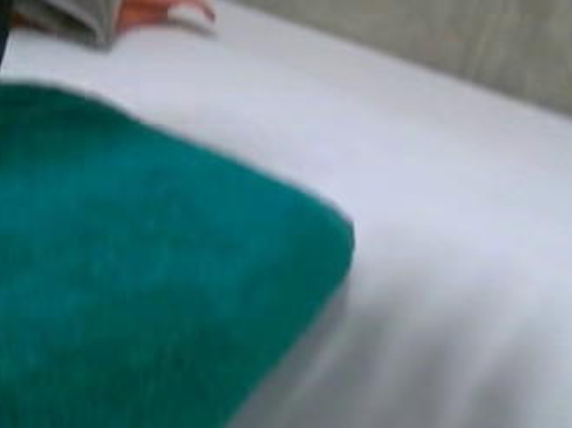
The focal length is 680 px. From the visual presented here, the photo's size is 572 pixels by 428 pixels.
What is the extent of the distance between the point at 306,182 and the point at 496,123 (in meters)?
0.24

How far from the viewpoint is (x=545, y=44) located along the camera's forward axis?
0.60m

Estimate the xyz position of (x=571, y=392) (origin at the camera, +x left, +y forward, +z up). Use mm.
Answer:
(-103, 244, -65)

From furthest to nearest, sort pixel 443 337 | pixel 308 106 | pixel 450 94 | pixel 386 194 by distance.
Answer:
pixel 450 94 > pixel 308 106 > pixel 386 194 > pixel 443 337

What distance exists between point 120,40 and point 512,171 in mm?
316

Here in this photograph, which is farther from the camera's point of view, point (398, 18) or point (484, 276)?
point (398, 18)

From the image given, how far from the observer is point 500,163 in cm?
45.5

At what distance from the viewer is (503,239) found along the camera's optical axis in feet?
1.14

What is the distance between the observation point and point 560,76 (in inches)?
23.77

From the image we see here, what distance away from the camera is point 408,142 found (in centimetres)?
45.4

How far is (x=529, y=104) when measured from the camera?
626 millimetres

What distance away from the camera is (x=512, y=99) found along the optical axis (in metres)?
0.63

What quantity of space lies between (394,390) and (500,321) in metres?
0.07

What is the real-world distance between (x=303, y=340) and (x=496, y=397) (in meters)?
0.07

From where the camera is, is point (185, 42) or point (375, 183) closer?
point (375, 183)

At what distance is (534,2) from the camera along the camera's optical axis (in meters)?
0.60

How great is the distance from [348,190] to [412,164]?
7.1 centimetres

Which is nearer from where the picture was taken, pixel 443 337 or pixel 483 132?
pixel 443 337

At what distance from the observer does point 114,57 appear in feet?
1.63

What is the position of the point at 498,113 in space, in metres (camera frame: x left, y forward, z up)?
(-0.182, 0.577, 0.087)

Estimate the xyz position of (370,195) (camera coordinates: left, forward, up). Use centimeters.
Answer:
(-4.5, 36.3, 1.0)

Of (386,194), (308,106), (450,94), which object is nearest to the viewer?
(386,194)

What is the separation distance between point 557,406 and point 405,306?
6.8 centimetres
